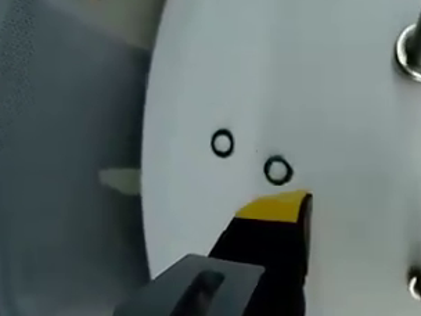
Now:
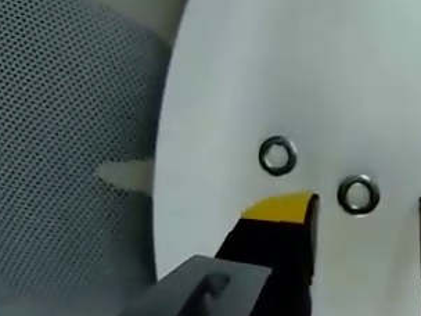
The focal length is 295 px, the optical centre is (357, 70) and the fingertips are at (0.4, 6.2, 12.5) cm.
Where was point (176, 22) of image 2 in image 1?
[151, 45]
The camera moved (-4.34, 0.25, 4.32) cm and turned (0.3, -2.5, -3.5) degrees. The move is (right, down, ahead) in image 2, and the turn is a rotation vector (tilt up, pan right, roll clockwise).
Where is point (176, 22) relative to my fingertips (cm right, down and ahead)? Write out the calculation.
Same point in image 1: (151, 45)
Lens distortion: too large to triangulate
Depth ≈ 17.4 cm
Right of the camera ≈ -12.5 cm
Down from the camera ≈ -3.3 cm
Offset = (right, down, depth) - fingertips = (-12.5, -3.3, 17.4) - (0.4, 6.2, 12.5) = (-12.9, -9.5, 4.9) cm
Between the fingers? no
